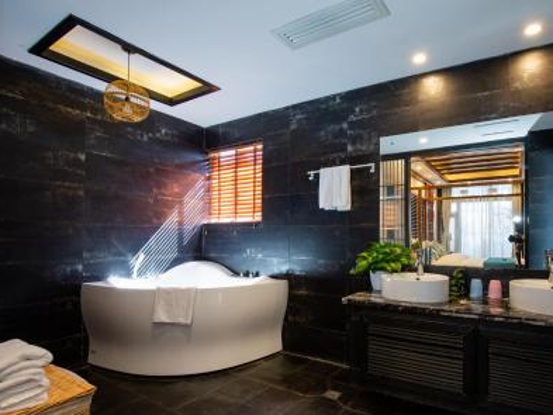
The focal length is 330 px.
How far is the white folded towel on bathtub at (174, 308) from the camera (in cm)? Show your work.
Opposite edges: (153, 305), (193, 305)
Real size: about 30.7 cm
Apparent size = 193 - 153 = 40 px
Distance = focal length * real size / apparent size = 330 * 30.7 / 40 = 253.3 cm
